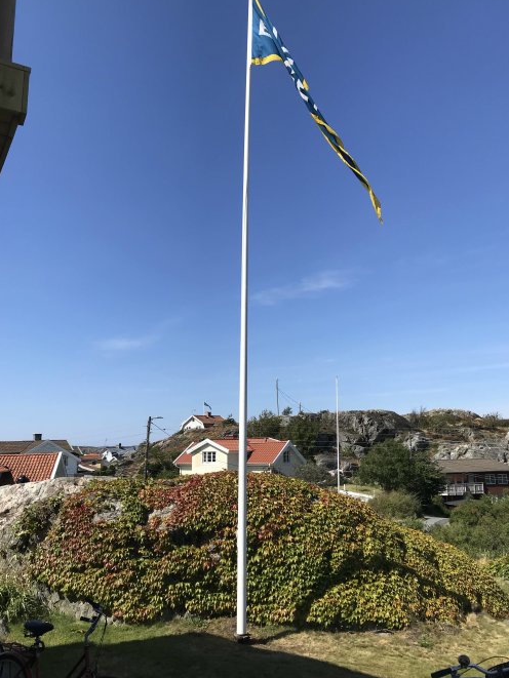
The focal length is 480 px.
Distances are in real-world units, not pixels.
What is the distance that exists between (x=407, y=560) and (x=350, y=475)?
54967 millimetres

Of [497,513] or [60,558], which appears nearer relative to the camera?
[60,558]

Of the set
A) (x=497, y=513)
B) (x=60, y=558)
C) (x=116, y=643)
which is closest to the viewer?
(x=116, y=643)

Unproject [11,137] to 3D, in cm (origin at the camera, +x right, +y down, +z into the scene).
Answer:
(-188, -156, 370)

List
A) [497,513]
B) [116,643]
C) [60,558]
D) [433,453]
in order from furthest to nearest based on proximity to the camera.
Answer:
1. [433,453]
2. [497,513]
3. [60,558]
4. [116,643]

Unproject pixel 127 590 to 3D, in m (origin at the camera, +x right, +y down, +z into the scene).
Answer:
(-2.12, 4.20, 8.10)

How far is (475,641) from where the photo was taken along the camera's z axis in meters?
8.20

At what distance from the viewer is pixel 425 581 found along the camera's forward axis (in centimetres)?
934

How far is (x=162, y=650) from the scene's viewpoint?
6928 mm

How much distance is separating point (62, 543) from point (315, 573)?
455 cm

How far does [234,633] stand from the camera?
7.77 meters

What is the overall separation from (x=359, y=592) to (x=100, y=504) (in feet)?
16.4

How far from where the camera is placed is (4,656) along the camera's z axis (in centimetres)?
442

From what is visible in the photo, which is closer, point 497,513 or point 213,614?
point 213,614

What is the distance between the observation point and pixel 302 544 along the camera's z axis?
8.58 m

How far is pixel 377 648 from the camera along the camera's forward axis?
7.40 m

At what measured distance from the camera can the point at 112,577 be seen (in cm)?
816

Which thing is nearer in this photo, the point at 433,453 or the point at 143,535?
the point at 143,535

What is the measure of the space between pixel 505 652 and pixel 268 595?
387 centimetres

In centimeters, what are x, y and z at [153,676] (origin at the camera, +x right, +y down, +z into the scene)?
(-126, 421, 607)

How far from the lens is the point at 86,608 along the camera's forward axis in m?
8.18

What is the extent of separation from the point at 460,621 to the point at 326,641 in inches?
118

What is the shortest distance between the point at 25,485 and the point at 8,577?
2242 millimetres
